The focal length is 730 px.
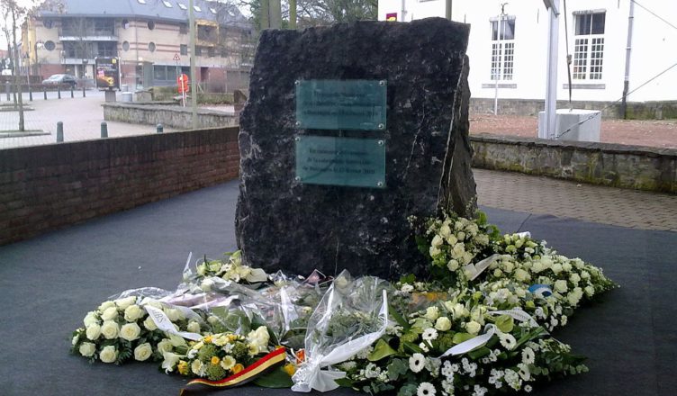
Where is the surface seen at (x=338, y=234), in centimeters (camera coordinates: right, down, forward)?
(0, 27, 553)

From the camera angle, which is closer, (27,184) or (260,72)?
(260,72)

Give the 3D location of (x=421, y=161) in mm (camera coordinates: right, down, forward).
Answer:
(596, -261, 5254)

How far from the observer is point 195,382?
3.84 meters

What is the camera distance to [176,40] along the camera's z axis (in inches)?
3027

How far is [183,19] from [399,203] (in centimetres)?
7679

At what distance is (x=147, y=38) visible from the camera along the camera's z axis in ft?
252

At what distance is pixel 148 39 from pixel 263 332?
7730 centimetres

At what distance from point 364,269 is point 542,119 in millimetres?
10033

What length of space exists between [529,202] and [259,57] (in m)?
5.53

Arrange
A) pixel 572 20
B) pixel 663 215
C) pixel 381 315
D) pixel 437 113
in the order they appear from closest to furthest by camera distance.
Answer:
pixel 381 315 → pixel 437 113 → pixel 663 215 → pixel 572 20

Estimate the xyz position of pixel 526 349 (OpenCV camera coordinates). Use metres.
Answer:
(0.99, 0.80, 3.89)

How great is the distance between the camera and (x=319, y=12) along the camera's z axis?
31.5 meters

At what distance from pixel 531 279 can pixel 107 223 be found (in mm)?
5061

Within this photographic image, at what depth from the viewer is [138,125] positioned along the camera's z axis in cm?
2684

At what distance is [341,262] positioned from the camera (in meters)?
5.55

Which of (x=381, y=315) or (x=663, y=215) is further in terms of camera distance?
(x=663, y=215)

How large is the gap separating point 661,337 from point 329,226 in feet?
7.82

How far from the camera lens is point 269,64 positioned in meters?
5.67

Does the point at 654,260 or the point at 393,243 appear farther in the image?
the point at 654,260

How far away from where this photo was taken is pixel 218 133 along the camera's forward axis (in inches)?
462

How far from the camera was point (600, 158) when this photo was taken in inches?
438

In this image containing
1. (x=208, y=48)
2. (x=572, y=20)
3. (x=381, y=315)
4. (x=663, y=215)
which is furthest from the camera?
(x=208, y=48)
